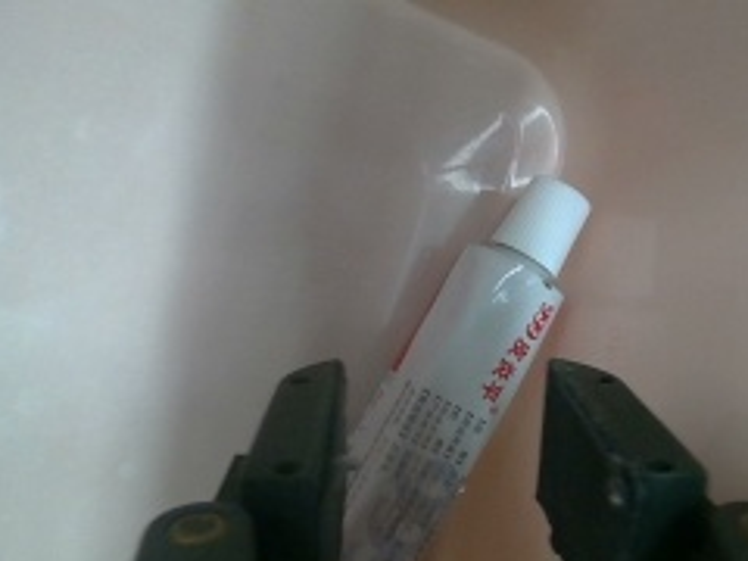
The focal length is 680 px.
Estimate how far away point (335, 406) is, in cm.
9.0
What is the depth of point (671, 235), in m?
0.12
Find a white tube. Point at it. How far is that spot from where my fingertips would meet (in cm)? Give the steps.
Where the fingertips would meet: at (438, 419), depth: about 11.4 cm
White tube: at (490, 353), depth: about 13.2 cm
Ahead = object depth - fingertip depth = 13.2 - 11.4 = 1.8 cm
Right of the fingertips: about 1.2 cm
Down from the fingertips: about -1.2 cm
Straight-line distance = sqrt(ahead^2 + right^2 + down^2) = sqrt(1.8^2 + 1.2^2 + (-1.2)^2) = 2.5 cm
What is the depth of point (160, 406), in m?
0.13
